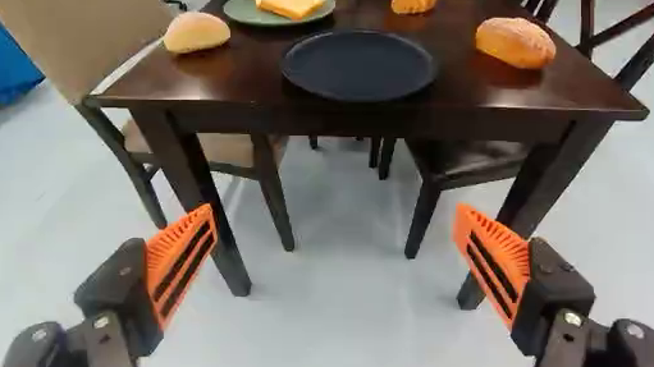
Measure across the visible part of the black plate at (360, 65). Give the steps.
Real size ~ 22.9 cm
Opposite edges: (282, 65), (435, 65)
Size in the image = 435 - 282 = 153 px
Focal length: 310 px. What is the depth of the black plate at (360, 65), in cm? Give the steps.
Depth = focal length * real size / size in the image = 310 * 22.9 / 153 = 46.4 cm
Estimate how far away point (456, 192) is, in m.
1.157
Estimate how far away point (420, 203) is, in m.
0.818
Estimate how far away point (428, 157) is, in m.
0.764
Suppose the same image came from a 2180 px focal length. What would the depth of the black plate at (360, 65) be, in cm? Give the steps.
Depth = focal length * real size / size in the image = 2180 * 22.9 / 153 = 326.3 cm
